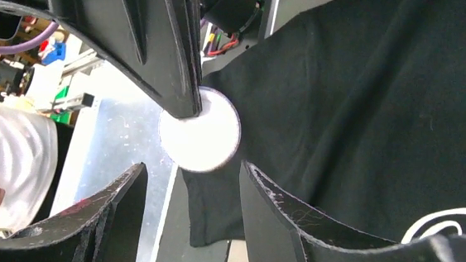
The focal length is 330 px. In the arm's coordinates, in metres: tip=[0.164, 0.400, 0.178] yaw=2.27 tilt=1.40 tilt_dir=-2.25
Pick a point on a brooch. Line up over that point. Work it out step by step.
Brooch: pixel (199, 140)
Where the gripper would land: (348, 213)
Error right in the picture: about -0.001 m
Error up in the picture: about 0.017 m
Picture right, in the arm's axes = (cos(yaw), sin(yaw)) = (cos(2.27), sin(2.27)) = (-0.644, 0.765)
Picture up, in the arm's axes = (-sin(yaw), cos(yaw)) = (-0.765, -0.644)
Move = error right * picture right + error up * picture up = -0.001 * (-0.644, 0.765) + 0.017 * (-0.765, -0.644) = (-0.012, -0.012) m
Target = tip + move = (0.164, 0.400) + (-0.012, -0.012) = (0.152, 0.388) m
Distance to move = sqrt((-0.012)^2 + (-0.012)^2) = 0.017 m
Lined up already (within 0.02 m)? 0.017 < 0.02, so yes
